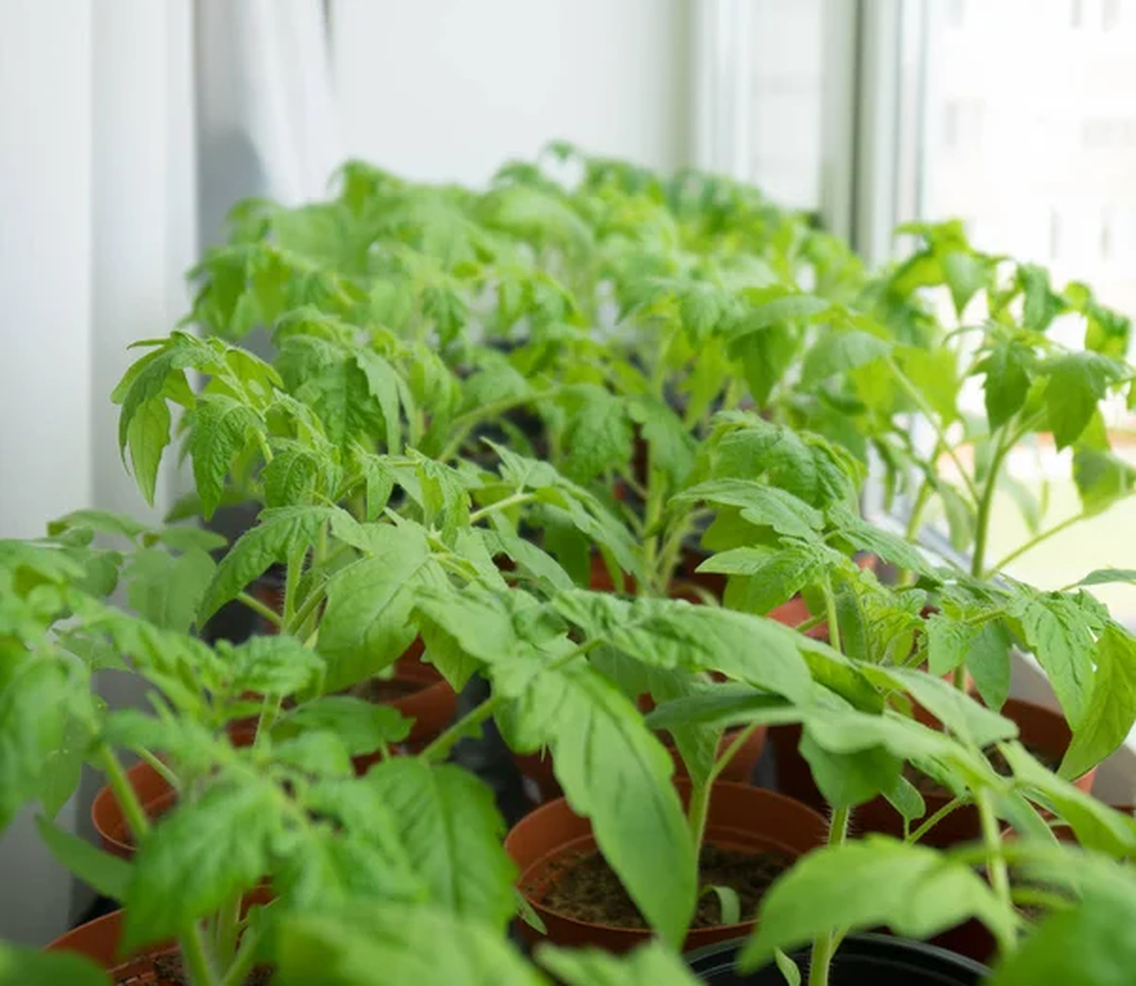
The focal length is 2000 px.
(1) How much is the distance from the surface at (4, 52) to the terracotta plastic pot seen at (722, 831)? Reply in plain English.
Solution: Between the surface at (4, 52) and the terracotta plastic pot seen at (722, 831), the distance is 373 mm.
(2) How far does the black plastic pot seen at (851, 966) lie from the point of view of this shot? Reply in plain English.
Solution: The range from the camera to the black plastic pot seen at (851, 966) is 567 mm.
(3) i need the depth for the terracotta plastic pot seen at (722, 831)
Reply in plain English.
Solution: From the lens, the terracotta plastic pot seen at (722, 831) is about 709 mm away.
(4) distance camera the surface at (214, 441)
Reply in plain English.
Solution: The distance between the lens and the surface at (214, 441) is 552 mm.
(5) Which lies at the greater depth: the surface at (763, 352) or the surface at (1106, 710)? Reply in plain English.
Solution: Of the pair the surface at (763, 352) and the surface at (1106, 710), the one farther out is the surface at (763, 352).
